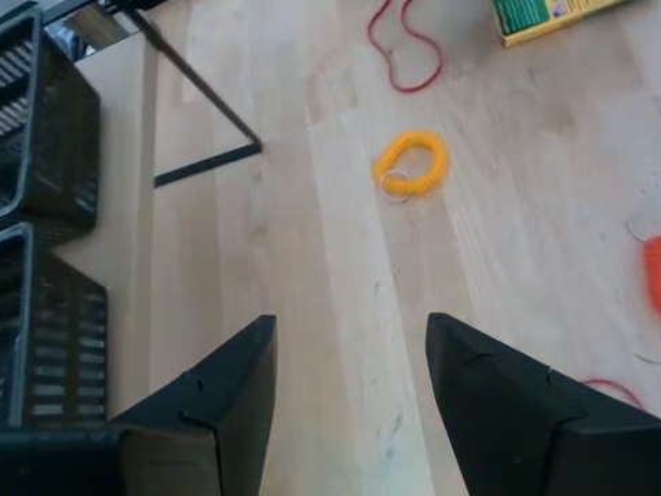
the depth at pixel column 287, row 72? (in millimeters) I'd say 409 mm.
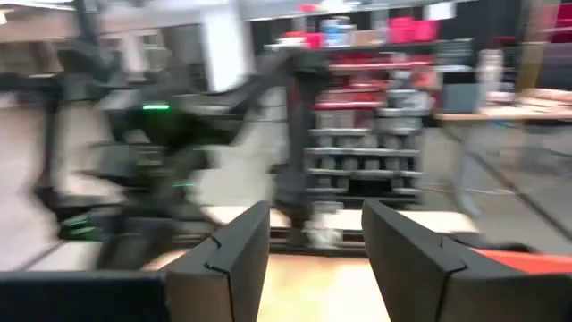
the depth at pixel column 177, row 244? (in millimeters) I'd say 303 mm.
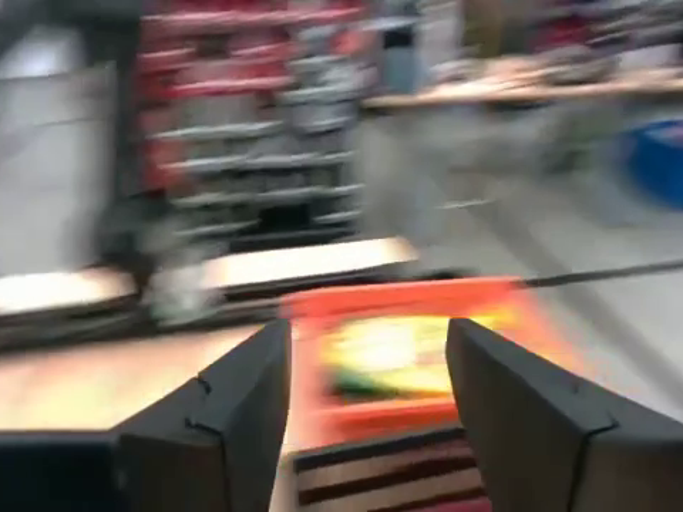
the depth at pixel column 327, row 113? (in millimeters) I'd say 2057 mm.
